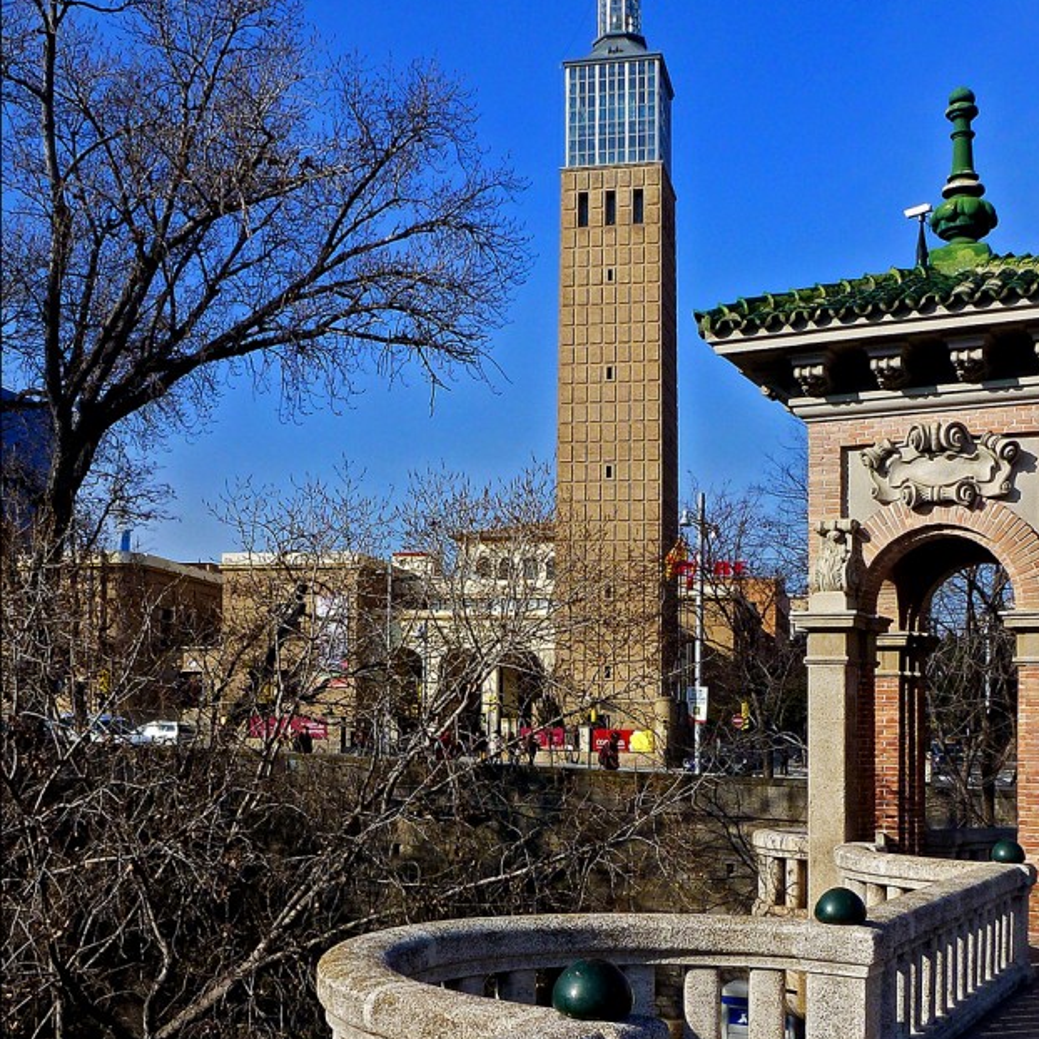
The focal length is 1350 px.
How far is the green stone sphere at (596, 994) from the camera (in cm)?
409.8
